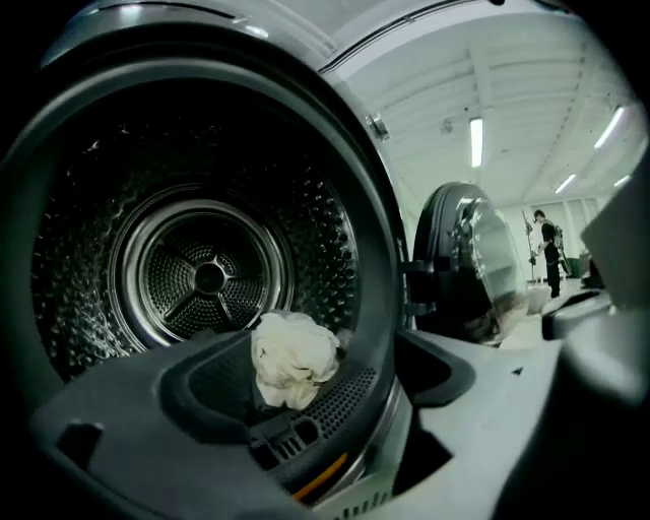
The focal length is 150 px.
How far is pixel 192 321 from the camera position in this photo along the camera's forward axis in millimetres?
356

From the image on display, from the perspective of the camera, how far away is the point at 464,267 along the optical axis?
19.3 cm

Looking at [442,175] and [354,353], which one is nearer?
[354,353]

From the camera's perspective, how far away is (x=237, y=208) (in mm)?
474

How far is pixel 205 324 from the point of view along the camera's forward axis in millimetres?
380

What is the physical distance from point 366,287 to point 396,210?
0.139m

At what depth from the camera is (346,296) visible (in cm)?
39.4

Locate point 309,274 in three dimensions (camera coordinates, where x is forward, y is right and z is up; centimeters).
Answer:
(52.1, -5.2, -5.6)

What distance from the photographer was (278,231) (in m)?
0.551

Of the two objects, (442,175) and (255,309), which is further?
(442,175)

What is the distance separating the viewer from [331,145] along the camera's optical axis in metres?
0.148

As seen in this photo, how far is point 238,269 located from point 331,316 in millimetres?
347

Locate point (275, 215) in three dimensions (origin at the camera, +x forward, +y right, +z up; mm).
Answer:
(523, -174, 153)

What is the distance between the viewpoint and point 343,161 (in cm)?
16.4

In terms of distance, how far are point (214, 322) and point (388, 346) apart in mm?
488

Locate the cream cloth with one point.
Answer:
[296,359]

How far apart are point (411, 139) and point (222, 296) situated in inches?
122.30
